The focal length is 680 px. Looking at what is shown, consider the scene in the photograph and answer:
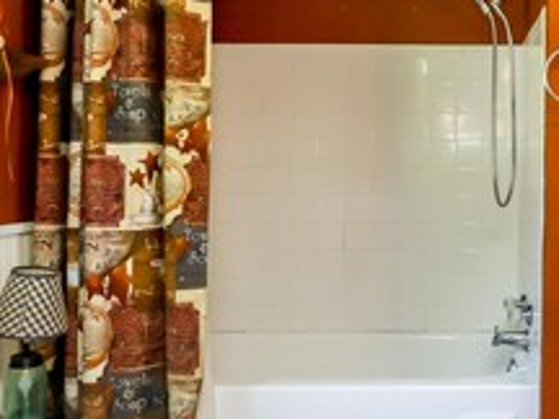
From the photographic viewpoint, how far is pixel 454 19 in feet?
9.09

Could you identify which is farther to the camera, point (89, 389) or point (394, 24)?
point (394, 24)

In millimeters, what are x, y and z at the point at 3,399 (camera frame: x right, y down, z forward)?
(-710, 524, 2234)

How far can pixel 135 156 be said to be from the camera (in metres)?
2.25

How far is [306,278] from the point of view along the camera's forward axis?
299cm

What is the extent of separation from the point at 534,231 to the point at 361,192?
3.00ft

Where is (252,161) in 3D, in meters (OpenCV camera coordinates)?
(-0.08, -0.21, 3.05)

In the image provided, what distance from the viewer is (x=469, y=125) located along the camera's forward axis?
2.79 metres

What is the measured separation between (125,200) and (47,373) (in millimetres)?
530

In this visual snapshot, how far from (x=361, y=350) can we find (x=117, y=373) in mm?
1002

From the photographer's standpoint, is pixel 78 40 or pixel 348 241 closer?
pixel 78 40

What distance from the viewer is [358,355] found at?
291 cm

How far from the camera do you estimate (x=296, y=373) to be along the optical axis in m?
2.90

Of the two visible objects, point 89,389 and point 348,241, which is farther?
point 348,241

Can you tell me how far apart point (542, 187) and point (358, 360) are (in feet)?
4.03

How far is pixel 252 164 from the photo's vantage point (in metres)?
3.05

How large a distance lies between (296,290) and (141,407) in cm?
87

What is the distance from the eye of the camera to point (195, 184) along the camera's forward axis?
2.26 metres

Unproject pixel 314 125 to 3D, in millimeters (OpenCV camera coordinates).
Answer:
(166, -361, 2972)

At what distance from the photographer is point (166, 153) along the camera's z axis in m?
2.24

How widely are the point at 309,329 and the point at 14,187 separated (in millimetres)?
1230
